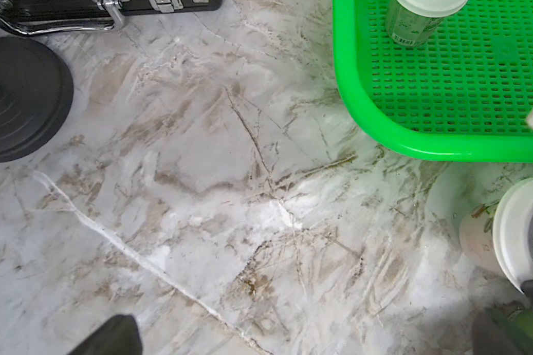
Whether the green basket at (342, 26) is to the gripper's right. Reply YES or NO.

YES

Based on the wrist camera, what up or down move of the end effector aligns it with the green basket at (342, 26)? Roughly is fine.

up: 4 cm

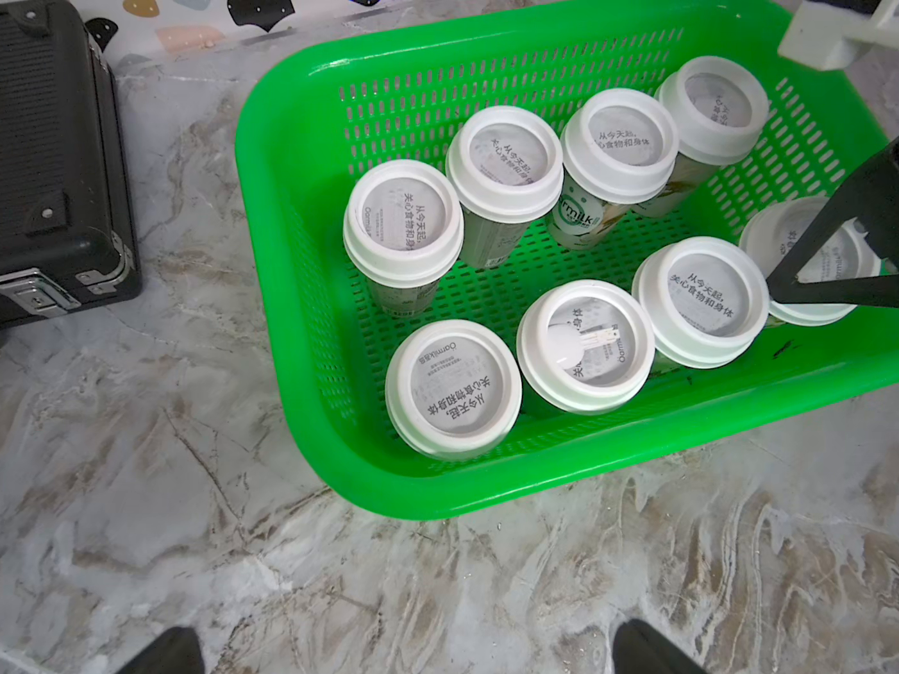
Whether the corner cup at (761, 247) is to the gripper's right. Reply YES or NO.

YES

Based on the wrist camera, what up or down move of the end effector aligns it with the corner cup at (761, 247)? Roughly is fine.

up: 5 cm

